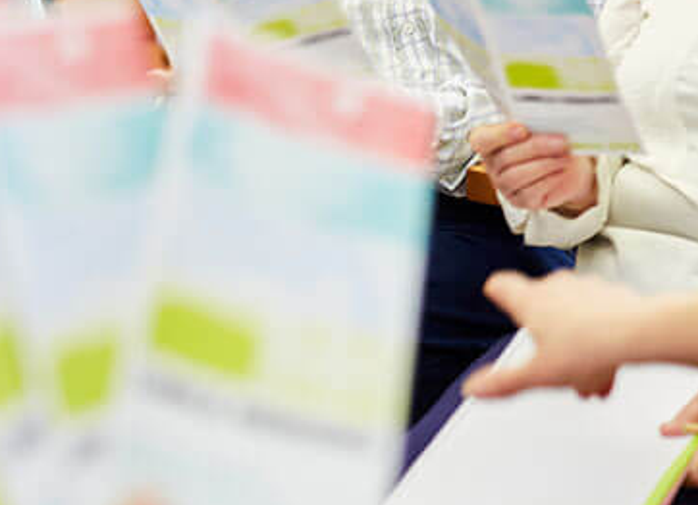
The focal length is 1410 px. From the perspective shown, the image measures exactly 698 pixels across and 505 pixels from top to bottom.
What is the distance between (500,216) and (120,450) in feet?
4.51

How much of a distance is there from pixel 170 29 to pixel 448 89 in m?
0.56

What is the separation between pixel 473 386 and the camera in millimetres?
1020

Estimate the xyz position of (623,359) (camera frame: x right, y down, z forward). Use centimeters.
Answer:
(18, 7, 97)

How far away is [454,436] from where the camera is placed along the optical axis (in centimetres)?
132

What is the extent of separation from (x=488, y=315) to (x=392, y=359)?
1245 mm

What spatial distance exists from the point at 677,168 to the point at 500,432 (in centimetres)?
43

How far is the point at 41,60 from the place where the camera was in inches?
21.6

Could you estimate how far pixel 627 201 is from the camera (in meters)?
1.61

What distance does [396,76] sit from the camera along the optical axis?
201 cm

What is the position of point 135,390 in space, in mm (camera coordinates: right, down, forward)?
(-86, 56, 575)

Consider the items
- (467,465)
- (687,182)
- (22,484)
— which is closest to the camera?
(22,484)

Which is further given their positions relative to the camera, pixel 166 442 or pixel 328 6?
pixel 328 6

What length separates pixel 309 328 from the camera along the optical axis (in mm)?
586

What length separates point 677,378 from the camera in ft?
4.69

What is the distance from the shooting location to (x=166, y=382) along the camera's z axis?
1.88 feet

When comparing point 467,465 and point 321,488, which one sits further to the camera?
point 467,465

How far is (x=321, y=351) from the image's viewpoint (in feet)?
1.93

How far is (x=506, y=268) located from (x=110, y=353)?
1.34 metres

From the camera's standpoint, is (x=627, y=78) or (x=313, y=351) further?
(x=627, y=78)

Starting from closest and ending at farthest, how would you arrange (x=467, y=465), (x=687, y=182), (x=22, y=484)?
(x=22, y=484) < (x=467, y=465) < (x=687, y=182)

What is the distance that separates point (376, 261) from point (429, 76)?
1416mm

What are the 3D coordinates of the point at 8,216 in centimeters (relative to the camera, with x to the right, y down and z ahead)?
(-13, -1, 54)
